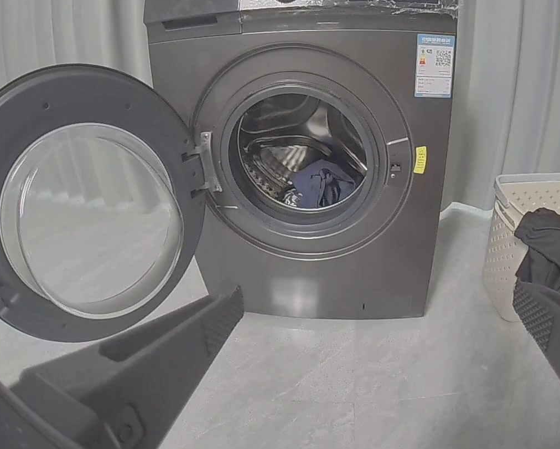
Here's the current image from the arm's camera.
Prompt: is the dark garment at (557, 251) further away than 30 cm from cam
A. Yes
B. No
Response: A.

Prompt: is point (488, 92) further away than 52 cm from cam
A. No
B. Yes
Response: B.

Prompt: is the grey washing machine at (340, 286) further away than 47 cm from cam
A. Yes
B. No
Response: A.

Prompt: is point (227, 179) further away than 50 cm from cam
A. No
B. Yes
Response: B.

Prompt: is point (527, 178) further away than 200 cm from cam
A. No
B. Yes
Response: A.

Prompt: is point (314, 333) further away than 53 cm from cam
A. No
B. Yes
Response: B.

